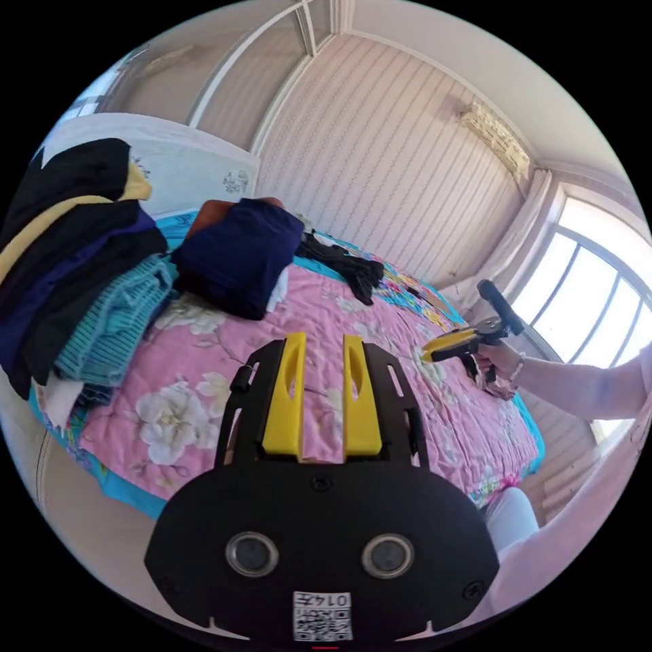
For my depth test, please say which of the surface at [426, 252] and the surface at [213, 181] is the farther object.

The surface at [426, 252].

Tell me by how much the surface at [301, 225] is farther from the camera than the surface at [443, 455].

12.8 centimeters.

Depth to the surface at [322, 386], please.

38.3 centimeters.

